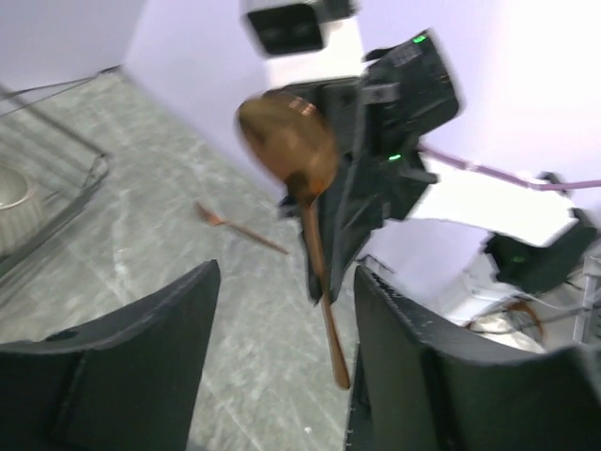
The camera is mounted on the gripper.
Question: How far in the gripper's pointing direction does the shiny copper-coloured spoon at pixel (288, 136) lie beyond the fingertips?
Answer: It's 1.5 in.

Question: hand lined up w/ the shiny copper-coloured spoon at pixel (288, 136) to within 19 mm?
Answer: no

